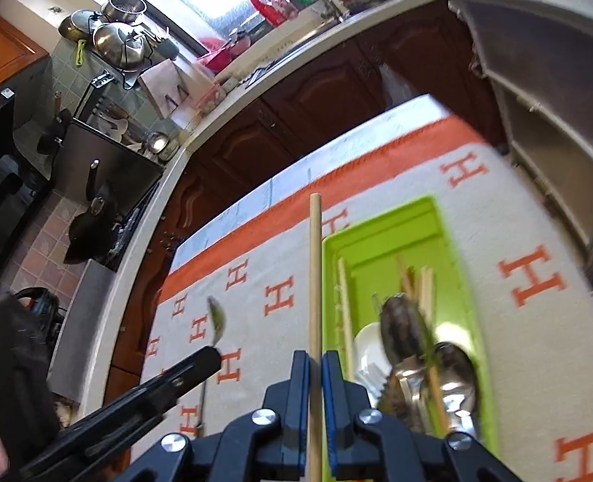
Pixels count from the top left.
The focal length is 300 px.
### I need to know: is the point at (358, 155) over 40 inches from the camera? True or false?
false

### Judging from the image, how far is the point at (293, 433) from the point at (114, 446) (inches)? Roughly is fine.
About 4 inches.

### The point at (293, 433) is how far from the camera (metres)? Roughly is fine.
It's about 0.07 metres away.

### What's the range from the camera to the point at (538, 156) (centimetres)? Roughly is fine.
66 centimetres.

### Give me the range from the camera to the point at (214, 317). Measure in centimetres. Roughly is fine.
I'd estimate 43 centimetres.

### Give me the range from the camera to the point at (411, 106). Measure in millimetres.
Maybe 427 millimetres.

